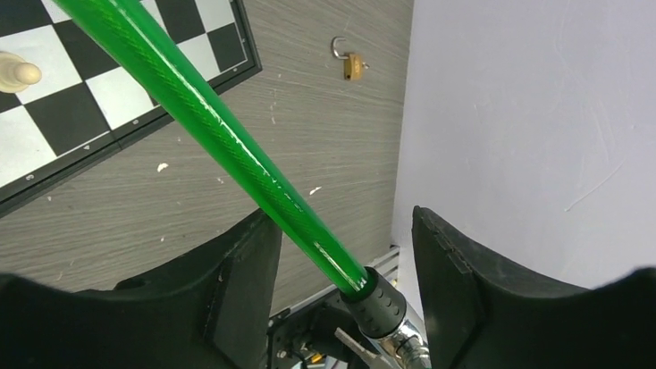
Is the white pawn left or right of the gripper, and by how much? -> 17.7 cm left
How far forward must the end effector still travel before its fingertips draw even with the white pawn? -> 8.3 cm
